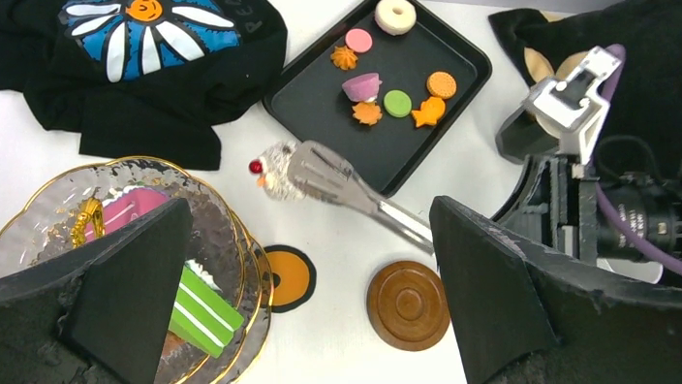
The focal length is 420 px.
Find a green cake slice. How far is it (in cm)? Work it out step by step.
Location: (202, 307)
Opposite edges: (182, 338), (215, 291)
Apparent span = sqrt((215 - 182)^2 + (338 - 291)^2) = 57 px
Physical span ≈ 3.3 cm
Distance from the camera = focal length * physical span / apparent span = 420 * 3.3 / 57 = 24.3 cm
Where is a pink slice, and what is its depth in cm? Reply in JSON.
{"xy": [131, 204], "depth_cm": 26.8}
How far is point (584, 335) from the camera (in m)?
0.065
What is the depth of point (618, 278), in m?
0.078
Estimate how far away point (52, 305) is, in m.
0.069
